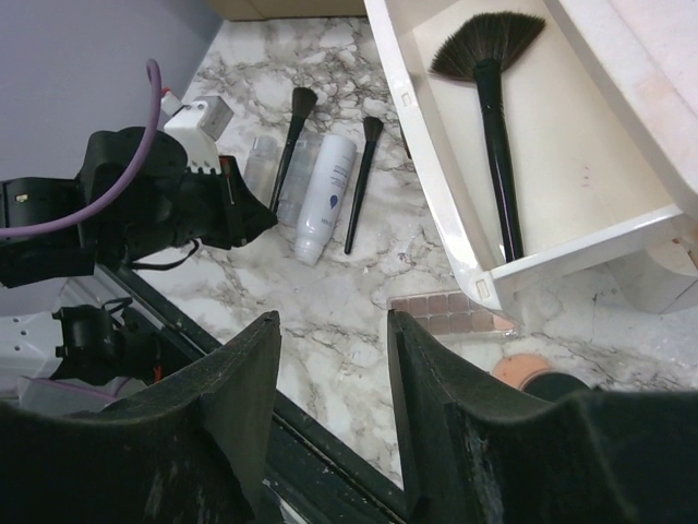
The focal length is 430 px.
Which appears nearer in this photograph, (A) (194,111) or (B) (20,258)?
(B) (20,258)

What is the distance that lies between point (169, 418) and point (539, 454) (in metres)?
0.05

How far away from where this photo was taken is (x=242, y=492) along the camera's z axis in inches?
3.99

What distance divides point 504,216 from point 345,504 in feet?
1.14

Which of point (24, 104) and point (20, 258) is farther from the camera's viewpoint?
point (24, 104)

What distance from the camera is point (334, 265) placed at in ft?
1.70

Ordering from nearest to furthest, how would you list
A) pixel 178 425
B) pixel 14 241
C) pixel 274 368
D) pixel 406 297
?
pixel 178 425, pixel 274 368, pixel 14 241, pixel 406 297

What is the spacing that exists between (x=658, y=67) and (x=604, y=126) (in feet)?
0.30

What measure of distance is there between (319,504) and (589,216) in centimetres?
39.4

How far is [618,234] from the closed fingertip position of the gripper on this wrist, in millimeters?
130

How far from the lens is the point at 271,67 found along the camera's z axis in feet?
2.16

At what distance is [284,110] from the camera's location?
0.62m

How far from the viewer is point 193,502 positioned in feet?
0.24

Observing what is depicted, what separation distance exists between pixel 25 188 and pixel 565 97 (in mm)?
407

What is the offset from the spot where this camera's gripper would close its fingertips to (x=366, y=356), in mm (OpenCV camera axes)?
(22, 81, 323)

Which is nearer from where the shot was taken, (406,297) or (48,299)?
(406,297)

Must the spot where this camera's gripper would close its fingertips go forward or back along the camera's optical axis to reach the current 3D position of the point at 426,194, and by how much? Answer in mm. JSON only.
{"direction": "forward", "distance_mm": 83}

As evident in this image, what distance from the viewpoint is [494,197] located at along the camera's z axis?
0.922 feet

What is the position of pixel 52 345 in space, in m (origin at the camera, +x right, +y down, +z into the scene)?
(-0.339, 0.091, 0.478)

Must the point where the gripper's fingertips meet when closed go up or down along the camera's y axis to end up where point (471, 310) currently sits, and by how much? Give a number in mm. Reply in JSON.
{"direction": "down", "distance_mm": 26}

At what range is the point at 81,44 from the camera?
64.6 centimetres

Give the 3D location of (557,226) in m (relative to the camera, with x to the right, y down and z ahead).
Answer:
(0.124, -0.023, 0.257)

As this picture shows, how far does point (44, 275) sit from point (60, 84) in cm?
45.0

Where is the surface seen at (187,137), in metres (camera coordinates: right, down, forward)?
(-0.158, -0.123, 0.407)

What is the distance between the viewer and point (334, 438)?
1.540 ft

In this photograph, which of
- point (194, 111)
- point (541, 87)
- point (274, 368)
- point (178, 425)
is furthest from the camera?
point (194, 111)

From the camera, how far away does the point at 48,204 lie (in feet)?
1.11
